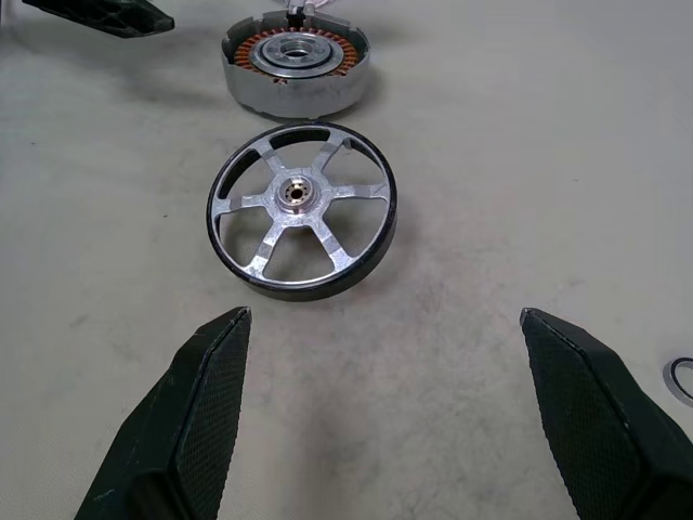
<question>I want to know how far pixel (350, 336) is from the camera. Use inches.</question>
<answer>It's 6.8 in away.</answer>
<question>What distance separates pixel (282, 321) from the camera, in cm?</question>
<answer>About 17.6 cm.</answer>
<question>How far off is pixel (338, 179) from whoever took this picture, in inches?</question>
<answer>Around 8.7 in.</answer>
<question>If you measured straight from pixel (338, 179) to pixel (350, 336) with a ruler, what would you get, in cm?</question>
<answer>approx 8.7 cm</answer>
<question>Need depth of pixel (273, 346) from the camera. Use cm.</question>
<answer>17.0 cm from the camera.</answer>
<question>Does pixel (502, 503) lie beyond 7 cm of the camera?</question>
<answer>yes</answer>
